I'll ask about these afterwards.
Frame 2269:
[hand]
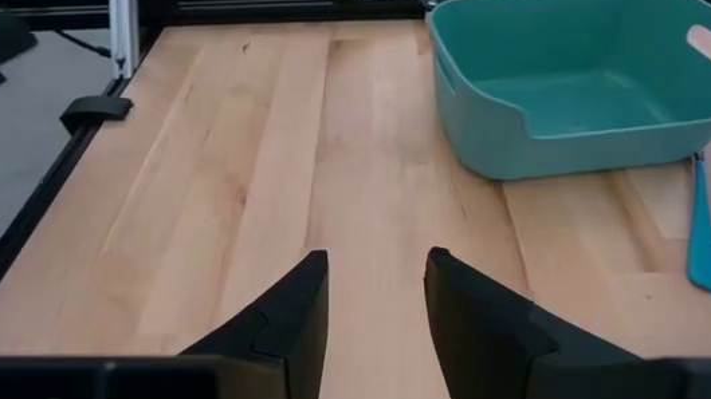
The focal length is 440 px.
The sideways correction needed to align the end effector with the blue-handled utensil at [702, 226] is 22 cm to the right.
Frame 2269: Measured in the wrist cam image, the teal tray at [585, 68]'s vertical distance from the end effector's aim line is 2 cm up.
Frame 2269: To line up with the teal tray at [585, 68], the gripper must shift right.
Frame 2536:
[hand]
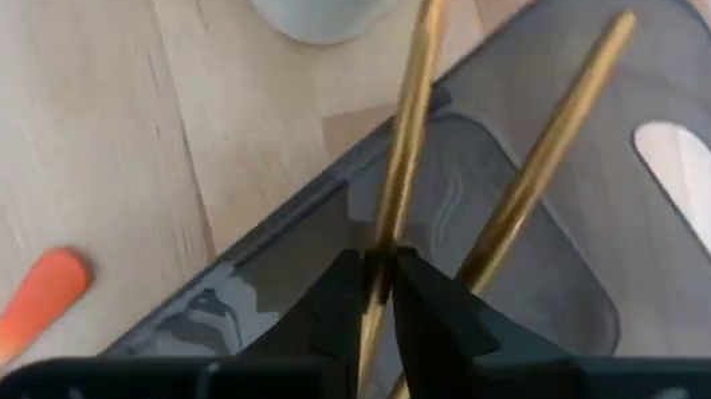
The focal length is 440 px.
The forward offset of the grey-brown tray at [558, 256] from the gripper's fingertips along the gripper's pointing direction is 5 cm.
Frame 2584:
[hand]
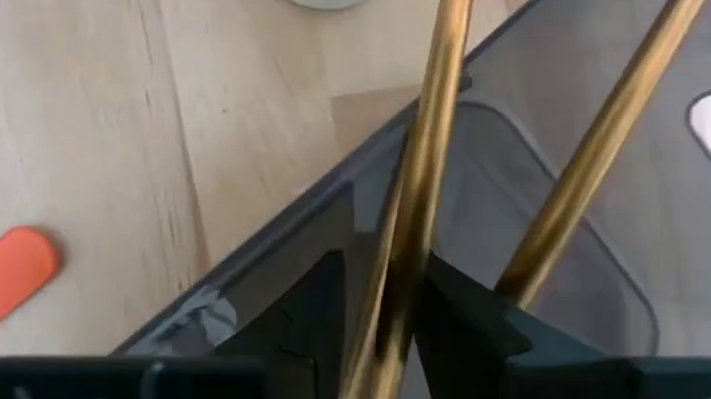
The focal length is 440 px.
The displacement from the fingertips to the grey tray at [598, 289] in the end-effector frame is 8 cm to the right, 3 cm down and 4 cm forward.
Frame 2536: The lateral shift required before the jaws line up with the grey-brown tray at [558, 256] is 7 cm to the right.
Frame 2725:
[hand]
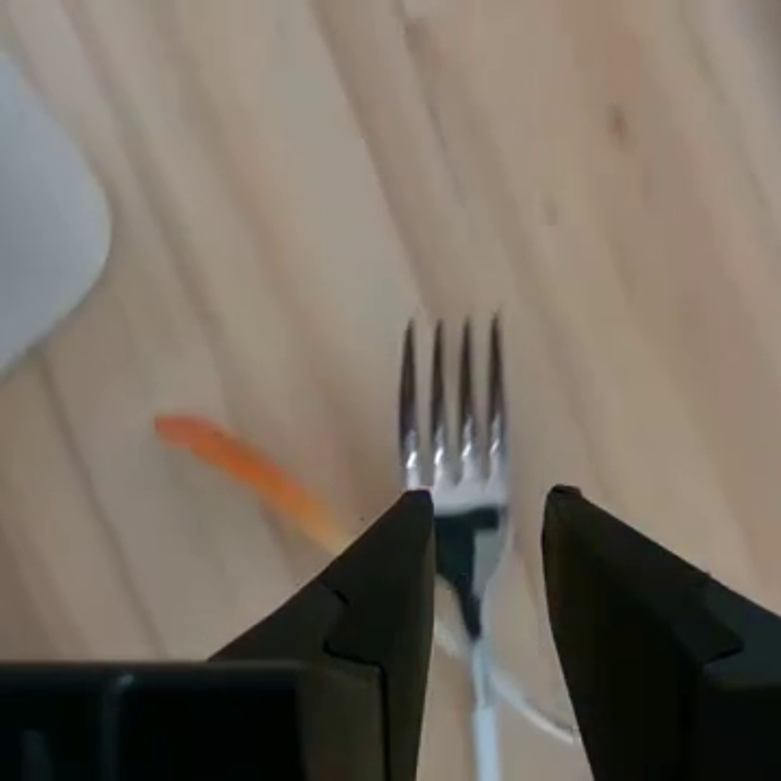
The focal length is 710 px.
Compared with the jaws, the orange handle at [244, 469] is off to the left.
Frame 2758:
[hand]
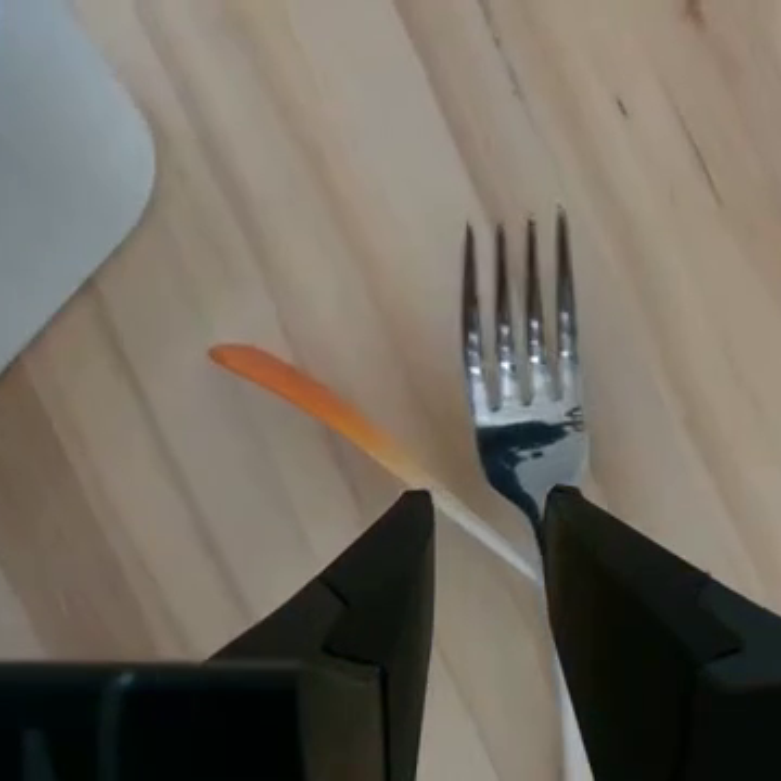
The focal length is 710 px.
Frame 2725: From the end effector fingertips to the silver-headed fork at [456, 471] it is 7 cm.
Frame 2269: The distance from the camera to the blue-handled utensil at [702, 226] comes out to 28 cm.
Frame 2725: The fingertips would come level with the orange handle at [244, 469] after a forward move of 6 cm.
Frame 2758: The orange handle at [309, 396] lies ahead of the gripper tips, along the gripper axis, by 6 cm.
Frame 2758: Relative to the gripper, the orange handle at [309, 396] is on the left.
